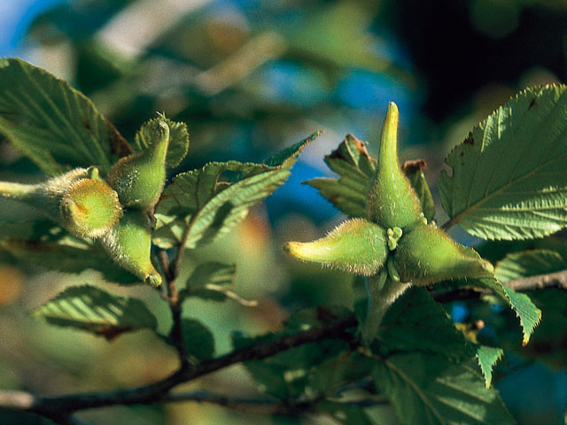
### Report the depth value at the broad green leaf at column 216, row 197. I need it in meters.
0.28

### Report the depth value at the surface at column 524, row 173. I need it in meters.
0.28

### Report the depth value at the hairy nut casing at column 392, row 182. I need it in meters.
0.25

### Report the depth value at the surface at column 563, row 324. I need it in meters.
0.33

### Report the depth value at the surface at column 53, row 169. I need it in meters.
0.29

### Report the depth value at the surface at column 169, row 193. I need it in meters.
0.27

